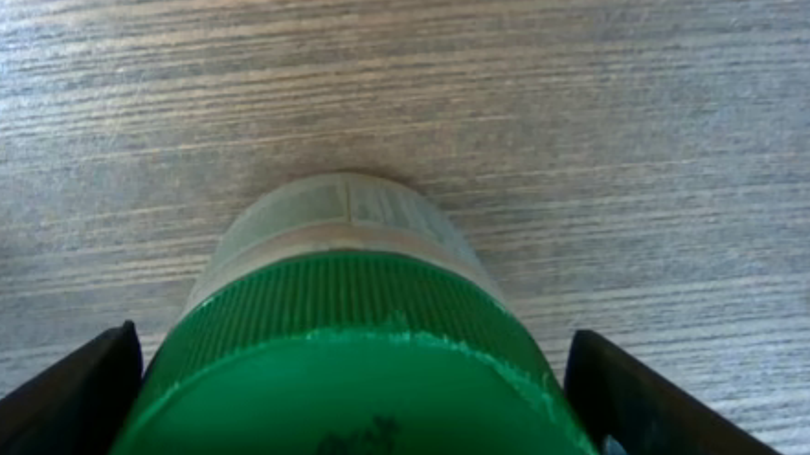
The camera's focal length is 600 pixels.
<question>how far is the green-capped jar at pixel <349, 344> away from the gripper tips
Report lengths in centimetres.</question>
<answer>3 centimetres</answer>
